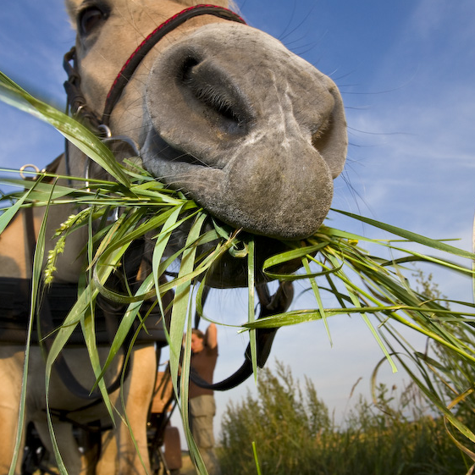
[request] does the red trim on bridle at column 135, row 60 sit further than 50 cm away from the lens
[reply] yes
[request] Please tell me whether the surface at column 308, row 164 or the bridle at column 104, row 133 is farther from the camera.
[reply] the bridle at column 104, row 133
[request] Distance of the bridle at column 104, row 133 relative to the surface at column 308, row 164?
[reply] 30.5 cm
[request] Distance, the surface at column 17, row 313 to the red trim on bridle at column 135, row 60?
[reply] 39.2 cm
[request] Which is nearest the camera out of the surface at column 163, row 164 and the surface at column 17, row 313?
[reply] the surface at column 163, row 164
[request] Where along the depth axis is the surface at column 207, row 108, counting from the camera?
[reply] 54.3 cm
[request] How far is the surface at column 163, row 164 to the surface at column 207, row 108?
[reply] 6.9 cm
